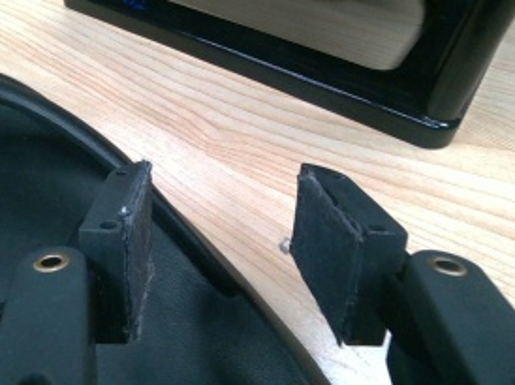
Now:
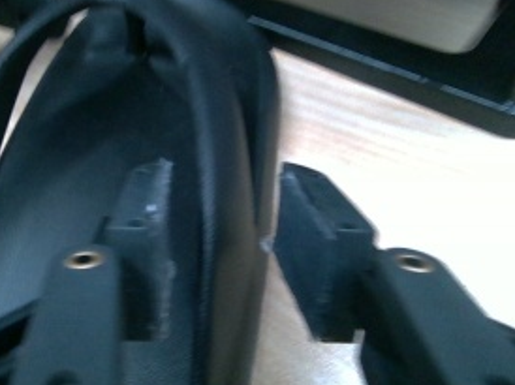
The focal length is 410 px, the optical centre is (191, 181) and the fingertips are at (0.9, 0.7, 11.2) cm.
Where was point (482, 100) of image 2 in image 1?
[404, 113]
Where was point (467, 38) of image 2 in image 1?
[394, 56]
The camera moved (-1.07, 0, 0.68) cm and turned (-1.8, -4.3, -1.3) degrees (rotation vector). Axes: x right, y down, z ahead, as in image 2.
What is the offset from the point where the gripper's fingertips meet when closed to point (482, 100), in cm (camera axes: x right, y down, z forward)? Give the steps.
Same point in image 1: (404, 113)
Lens distortion: small
Corrected for the turn = (404, 113) rotated by (1.8, 4.3, 1.3) degrees = (448, 102)
Disparity in x = 448 - 482 = -34 px
Pixels from centre = 448 - 191 = 257 px
Depth = (focal length · move right - pixels from centre · move ahead) / disparity = (410 · (-1.07) - 257 · 0.68) / (-34) = (-438.7 - 174.76) / (-34) = -613.46 / (-34) = 18.0 cm
Right of the camera ≈ 12.9 cm
Down from the camera ≈ -3.6 cm
From the fingertips = (right, down, depth) - fingertips = (12.9, -3.6, 18.0) - (0.9, 0.7, 11.2) = (12.0, -4.3, 6.8) cm
If I closed now, would that point be between the fingertips? no
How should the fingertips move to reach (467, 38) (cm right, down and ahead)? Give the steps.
Same point in image 1: (394, 56)
Lens distortion: small
Corrected for the turn = (394, 56) rotated by (1.8, 4.3, 1.3) degrees = (439, 41)
Disparity in x = 439 - 467 = -28 px
Pixels from centre = 439 - 191 = 248 px
Depth = (focal length · move right - pixels from centre · move ahead) / disparity = (410 · (-1.07) - 248 · 0.68) / (-28) = (-438.7 - 168.64) / (-28) = -607.34 / (-28) = 21.7 cm
Right of the camera ≈ 14.8 cm
Down from the camera ≈ -7.7 cm
From the fingertips = (right, down, depth) - fingertips = (14.8, -7.7, 21.7) - (0.9, 0.7, 11.2) = (13.9, -8.4, 10.5) cm
If I closed now, would that point be between the fingertips? no
